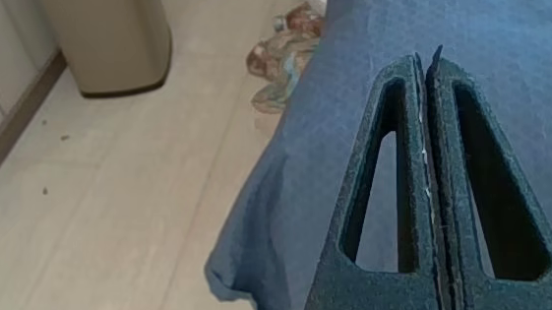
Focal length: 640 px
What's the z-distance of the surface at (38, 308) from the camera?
~0.888 m
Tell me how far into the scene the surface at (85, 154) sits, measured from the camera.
~1.045 m
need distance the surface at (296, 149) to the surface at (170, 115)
~0.726 m
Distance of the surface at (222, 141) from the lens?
~1.024 m
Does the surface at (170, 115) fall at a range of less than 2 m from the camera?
yep
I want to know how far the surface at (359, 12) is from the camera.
~0.413 m
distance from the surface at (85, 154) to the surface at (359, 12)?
~0.726 m
